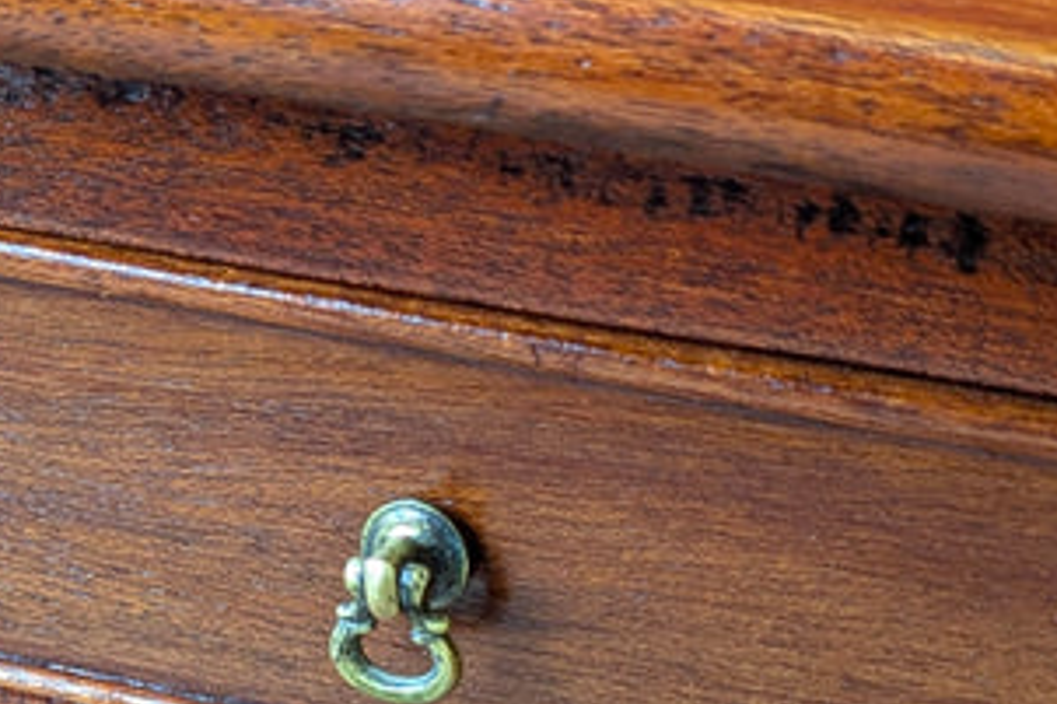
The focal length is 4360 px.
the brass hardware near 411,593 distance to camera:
78.1 cm
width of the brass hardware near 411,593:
2.0 cm
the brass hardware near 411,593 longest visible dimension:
3.6 cm
